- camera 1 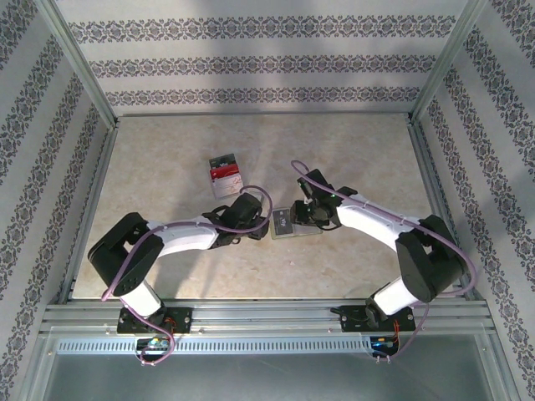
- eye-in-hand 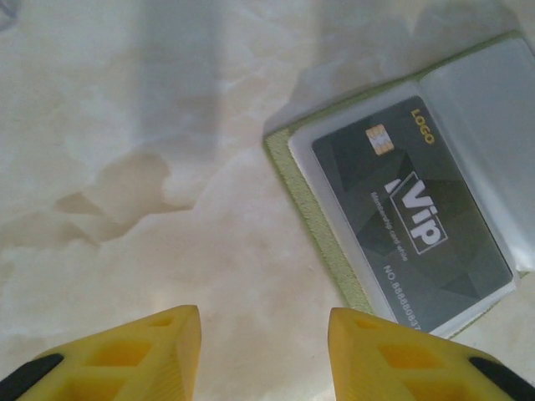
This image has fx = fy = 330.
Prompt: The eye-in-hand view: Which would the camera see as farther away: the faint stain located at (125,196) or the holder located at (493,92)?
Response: the holder

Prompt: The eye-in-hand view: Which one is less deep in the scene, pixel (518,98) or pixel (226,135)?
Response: pixel (226,135)

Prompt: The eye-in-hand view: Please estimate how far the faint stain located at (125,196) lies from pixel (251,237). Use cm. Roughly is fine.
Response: 5 cm

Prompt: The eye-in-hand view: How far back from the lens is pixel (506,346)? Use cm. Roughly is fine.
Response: 14 cm

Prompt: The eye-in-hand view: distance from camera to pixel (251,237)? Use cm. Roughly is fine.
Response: 13 cm

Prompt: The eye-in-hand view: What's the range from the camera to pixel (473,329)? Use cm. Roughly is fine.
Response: 14 cm

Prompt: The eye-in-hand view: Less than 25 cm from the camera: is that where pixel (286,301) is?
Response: yep

